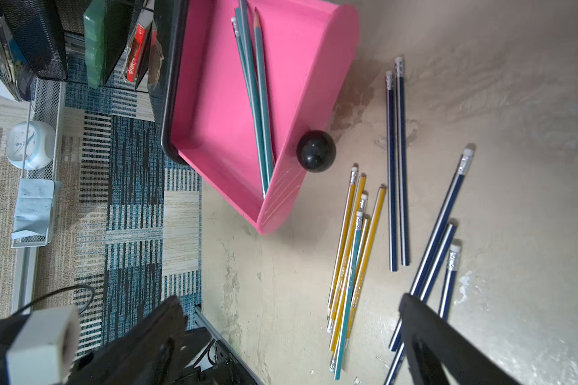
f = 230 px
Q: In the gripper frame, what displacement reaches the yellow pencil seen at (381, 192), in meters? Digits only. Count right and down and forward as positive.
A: +0.093, +0.028, +0.147
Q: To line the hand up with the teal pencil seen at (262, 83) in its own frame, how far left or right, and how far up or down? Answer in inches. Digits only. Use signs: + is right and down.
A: -1.2, -2.7
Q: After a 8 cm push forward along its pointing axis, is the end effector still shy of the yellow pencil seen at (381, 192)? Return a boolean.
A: true
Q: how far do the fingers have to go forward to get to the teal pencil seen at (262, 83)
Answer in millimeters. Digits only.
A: 170
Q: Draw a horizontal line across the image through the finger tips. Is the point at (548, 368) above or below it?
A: below
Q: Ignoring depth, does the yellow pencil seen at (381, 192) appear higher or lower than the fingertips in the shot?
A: higher
